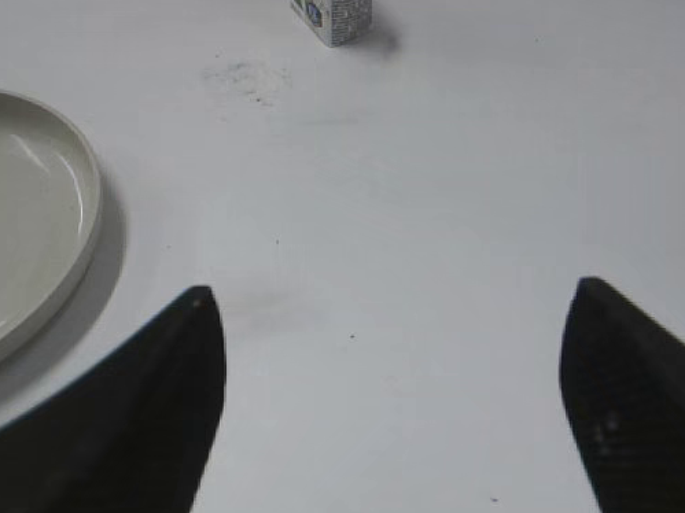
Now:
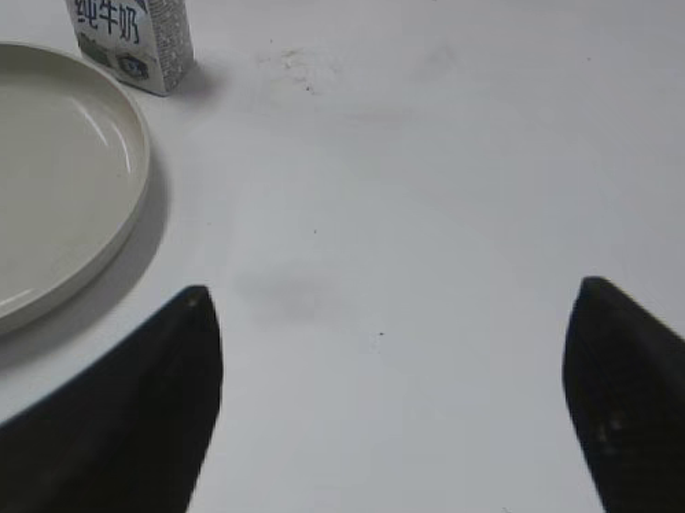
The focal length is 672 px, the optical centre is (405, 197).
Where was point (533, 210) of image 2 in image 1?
[495, 196]
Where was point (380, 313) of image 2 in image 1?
[352, 317]
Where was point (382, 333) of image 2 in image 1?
[355, 337]
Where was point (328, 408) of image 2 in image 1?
[307, 418]
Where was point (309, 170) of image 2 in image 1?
[266, 181]
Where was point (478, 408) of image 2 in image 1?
[458, 400]
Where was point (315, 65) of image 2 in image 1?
[263, 75]
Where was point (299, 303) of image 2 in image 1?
[268, 316]
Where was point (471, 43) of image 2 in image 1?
[419, 37]
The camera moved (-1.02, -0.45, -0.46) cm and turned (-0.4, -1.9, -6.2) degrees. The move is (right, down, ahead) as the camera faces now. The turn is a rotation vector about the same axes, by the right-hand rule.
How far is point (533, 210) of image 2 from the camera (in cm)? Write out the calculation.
Match in image 1: (495, 196)
Lens distortion: small
Without the rotation = (495, 196) rotated by (0.4, 1.9, 6.2) degrees = (518, 202)
Disparity in x = 518 - 533 = -15 px
Pixels from centre = 518 - 405 = 113 px
Depth = (focal length × move right - pixels from centre × move ahead) / disparity = (672 × (-1.02) - 113 × (-0.46)) / (-15) = (-685.44 - (-51.98)) / (-15) = -633.46 / (-15) = 42.2 cm
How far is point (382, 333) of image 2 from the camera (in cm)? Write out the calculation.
Match in image 1: (355, 337)
Lens distortion: small
Without the rotation = (355, 337) rotated by (0.4, 1.9, 6.2) degrees = (363, 327)
Disparity in x = 363 - 382 = -19 px
Pixels from centre = 363 - 405 = -42 px
Depth = (focal length × move right - pixels from centre × move ahead) / disparity = (672 × (-1.02) - (-42) × (-0.46)) / (-19) = (-685.44 - 19.32) / (-19) = -704.76 / (-19) = 37.1 cm
